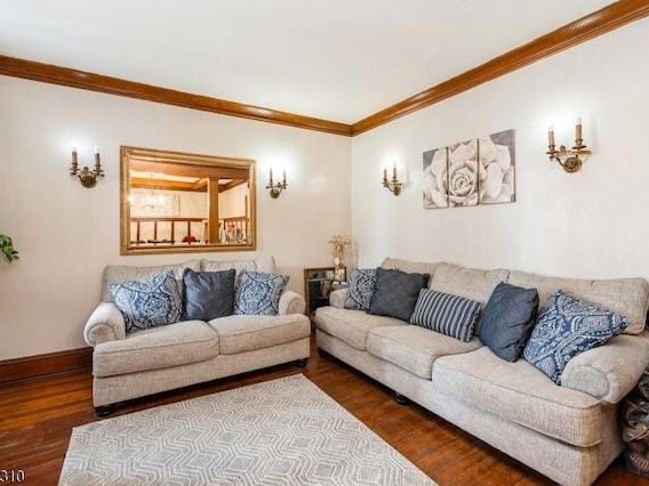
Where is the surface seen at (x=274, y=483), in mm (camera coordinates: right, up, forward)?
(-250, -1213, 1809)

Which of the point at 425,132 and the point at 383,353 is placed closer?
the point at 383,353

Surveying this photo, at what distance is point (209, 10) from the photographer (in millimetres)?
2299

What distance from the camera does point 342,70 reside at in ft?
10.2

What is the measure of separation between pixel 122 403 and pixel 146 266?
133 centimetres

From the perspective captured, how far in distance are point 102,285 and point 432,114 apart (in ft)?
11.7

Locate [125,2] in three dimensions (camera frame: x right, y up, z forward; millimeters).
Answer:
(-1229, 1482, 2221)

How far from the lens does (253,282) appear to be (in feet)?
11.2

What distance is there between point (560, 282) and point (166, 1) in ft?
10.2

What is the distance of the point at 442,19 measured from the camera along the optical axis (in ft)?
7.86

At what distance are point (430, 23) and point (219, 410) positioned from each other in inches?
120

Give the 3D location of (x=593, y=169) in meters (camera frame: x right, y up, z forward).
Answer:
(1.84, 0.50, 2.43)

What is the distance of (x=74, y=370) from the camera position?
3223 mm

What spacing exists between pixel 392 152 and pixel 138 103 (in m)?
2.66

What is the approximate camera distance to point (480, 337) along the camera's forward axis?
254cm

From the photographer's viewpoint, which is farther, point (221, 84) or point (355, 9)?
point (221, 84)

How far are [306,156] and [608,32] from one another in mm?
2954

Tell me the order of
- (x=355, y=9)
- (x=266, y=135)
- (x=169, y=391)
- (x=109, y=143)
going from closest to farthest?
(x=355, y=9) → (x=169, y=391) → (x=109, y=143) → (x=266, y=135)

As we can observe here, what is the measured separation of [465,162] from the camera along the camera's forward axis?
326cm

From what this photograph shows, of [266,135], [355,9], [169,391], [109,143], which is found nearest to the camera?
[355,9]

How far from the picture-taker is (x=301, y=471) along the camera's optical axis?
1.89 meters

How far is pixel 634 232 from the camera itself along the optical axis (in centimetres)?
224

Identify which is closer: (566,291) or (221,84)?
(566,291)
